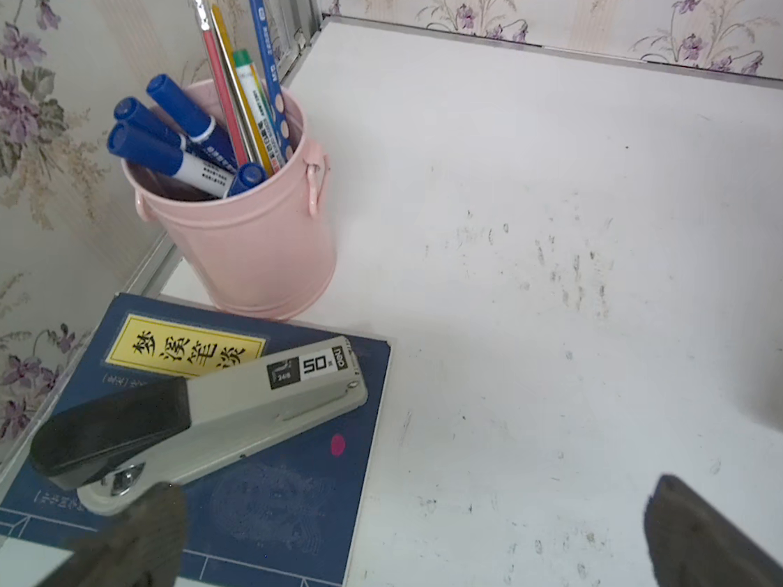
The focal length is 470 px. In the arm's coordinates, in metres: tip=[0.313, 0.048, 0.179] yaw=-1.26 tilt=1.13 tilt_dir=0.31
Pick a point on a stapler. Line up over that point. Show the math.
Stapler: pixel (171, 429)
Where the gripper would land: (422, 576)
Offset right in the picture ≈ -0.113 m
Offset up in the picture ≈ 0.049 m
Picture right, in the arm's axes = (cos(yaw), sin(yaw)) = (cos(-1.26), sin(-1.26)) = (0.306, -0.952)
Picture up, in the arm's axes = (-sin(yaw), cos(yaw)) = (0.952, 0.306)
Move = offset right × picture right + offset up × picture up = -0.113 × (0.306, -0.952) + 0.049 × (0.952, 0.306) = (0.012, 0.123) m
Target = tip + move = (0.313, 0.048) + (0.012, 0.123) = (0.325, 0.171) m
Distance to move = √(0.012² + 0.123²) = 0.124 m
Lined up already (within 0.02 m)? 0.124 ≥ 0.02, so no
